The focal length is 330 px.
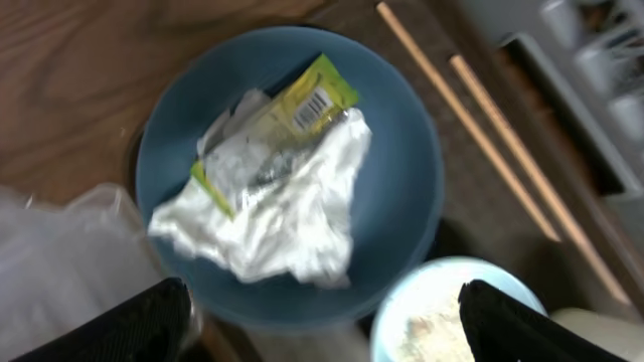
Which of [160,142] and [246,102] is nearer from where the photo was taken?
[160,142]

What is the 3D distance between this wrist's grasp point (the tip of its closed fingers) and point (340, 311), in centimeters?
13.4

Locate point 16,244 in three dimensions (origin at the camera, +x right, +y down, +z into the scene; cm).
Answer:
(-24.4, 5.0, 25.6)

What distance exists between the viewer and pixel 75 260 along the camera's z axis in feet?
0.812

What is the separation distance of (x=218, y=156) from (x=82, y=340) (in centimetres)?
18.8

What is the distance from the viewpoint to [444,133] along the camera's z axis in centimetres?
27.0

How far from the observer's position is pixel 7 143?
26.5cm

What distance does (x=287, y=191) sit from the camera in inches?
9.34

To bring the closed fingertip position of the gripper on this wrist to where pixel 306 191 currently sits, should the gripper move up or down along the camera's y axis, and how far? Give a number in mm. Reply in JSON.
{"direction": "up", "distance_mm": 26}

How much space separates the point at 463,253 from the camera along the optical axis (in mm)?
268

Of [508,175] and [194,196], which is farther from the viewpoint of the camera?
[508,175]

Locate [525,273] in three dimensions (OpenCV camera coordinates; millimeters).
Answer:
(166, 76, 267)

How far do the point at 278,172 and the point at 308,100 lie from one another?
2.22 inches

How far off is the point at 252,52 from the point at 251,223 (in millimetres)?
124

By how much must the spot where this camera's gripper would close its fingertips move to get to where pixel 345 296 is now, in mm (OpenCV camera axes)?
(15, 46, 132)

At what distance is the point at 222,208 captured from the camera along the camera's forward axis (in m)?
0.239

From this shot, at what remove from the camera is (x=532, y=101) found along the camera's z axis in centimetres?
26.6

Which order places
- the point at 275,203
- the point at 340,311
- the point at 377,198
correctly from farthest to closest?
the point at 377,198
the point at 275,203
the point at 340,311

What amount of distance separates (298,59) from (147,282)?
20.6 centimetres

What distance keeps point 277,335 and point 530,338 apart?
0.233 metres

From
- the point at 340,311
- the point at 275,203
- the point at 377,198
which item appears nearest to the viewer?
the point at 340,311

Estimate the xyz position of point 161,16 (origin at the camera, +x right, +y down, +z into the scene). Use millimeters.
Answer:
(-137, -139, 272)

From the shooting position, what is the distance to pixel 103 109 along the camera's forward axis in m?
0.268

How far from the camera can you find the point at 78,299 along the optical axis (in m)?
0.245

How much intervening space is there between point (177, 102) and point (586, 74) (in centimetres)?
28.1

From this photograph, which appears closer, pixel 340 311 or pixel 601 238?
pixel 340 311

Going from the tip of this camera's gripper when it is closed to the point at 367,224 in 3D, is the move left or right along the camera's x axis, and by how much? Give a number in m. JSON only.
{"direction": "right", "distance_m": 0.035}
